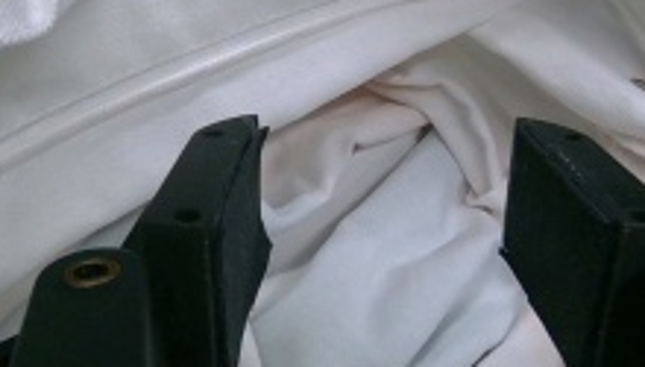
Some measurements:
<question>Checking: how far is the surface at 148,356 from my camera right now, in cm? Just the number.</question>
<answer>6.3</answer>
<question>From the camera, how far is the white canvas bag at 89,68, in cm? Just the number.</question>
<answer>14.8</answer>
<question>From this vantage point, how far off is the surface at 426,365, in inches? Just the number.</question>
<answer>7.2</answer>
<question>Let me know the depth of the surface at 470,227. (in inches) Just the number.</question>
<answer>8.7</answer>
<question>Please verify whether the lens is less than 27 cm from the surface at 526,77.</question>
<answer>Yes.</answer>
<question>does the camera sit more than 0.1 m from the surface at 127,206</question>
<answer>Yes.</answer>
